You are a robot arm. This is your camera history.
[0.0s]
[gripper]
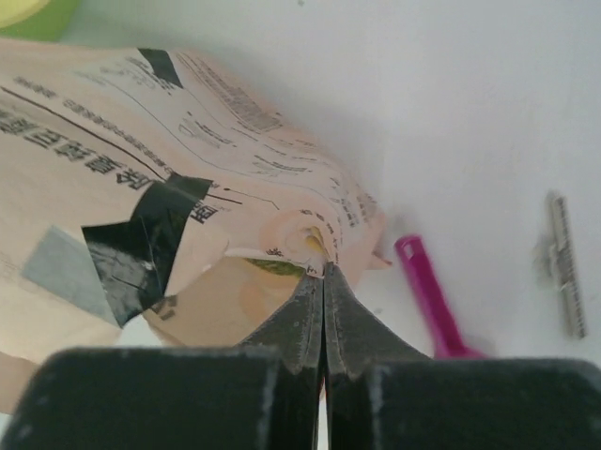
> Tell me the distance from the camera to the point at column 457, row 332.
350 millimeters
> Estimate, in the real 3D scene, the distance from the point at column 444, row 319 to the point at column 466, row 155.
173 millimeters
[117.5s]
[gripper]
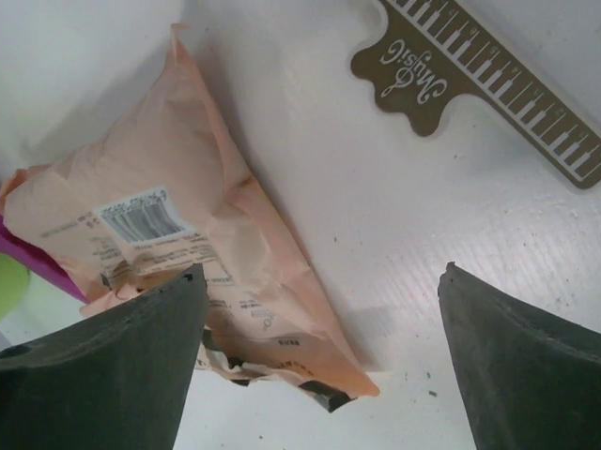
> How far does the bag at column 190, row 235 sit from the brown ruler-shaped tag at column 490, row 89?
167 millimeters
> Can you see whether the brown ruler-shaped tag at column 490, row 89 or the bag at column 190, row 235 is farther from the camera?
the bag
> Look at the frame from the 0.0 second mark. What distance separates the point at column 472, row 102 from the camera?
421 millimeters
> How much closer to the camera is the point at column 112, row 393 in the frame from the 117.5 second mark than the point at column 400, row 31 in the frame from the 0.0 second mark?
337 millimeters
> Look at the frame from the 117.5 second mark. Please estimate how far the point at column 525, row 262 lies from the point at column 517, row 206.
27 millimeters
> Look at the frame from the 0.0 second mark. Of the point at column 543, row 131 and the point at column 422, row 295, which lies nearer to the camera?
the point at column 422, row 295
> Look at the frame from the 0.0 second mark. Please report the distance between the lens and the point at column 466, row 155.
408 millimeters
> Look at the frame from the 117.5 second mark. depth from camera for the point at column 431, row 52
141 millimeters
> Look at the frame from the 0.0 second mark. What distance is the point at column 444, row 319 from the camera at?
349 millimeters
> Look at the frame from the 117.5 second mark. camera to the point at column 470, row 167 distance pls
162 millimeters
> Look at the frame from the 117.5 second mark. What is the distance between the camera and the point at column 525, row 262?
169 millimeters
